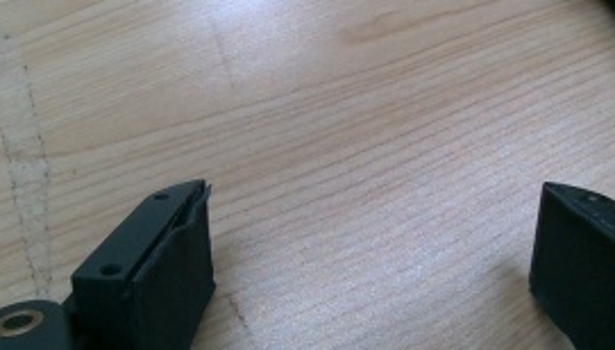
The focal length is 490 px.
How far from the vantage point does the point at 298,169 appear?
120 millimetres

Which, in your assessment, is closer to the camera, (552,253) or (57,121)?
(552,253)

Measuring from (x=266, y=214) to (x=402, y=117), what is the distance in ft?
0.14

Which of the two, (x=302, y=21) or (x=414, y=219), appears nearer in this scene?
(x=414, y=219)

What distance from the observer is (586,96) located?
130 millimetres

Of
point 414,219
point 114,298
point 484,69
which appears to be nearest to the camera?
point 114,298

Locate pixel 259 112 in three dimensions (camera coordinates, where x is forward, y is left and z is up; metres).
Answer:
(0.130, 0.012, 0.016)

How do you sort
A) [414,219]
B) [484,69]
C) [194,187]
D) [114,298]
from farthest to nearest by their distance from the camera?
[484,69] → [414,219] → [194,187] → [114,298]

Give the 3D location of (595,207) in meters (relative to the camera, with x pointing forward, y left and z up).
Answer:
(0.078, -0.047, -0.005)

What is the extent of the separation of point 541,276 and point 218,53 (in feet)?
0.33

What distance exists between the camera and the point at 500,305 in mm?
101

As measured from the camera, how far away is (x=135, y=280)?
0.213ft

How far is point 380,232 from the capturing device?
11.1cm

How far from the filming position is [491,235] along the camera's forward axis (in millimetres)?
110

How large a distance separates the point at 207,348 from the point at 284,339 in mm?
16

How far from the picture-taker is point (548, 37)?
0.464ft

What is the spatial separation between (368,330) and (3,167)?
0.315 feet

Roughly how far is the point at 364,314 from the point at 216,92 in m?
0.07

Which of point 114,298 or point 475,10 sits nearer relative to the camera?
point 114,298

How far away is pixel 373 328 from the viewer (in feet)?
0.33

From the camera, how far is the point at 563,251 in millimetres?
80

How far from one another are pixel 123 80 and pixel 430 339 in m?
0.10

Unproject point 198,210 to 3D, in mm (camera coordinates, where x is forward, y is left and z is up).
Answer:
(86, 19, -6)
